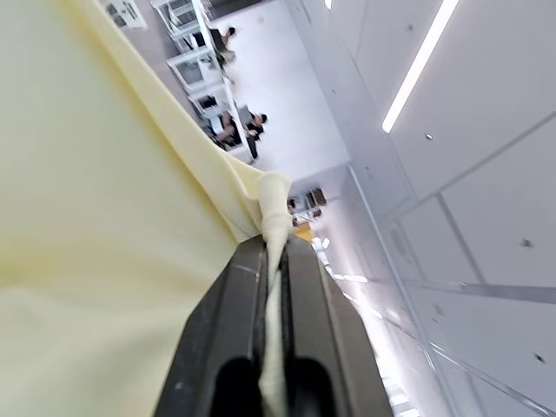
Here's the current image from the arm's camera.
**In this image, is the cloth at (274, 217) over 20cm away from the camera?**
no

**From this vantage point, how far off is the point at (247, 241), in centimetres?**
7.9cm

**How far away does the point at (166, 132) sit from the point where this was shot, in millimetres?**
94mm

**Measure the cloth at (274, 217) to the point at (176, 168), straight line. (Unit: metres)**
0.047m

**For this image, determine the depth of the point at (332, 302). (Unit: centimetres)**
6.3cm

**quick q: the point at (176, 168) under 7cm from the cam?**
no

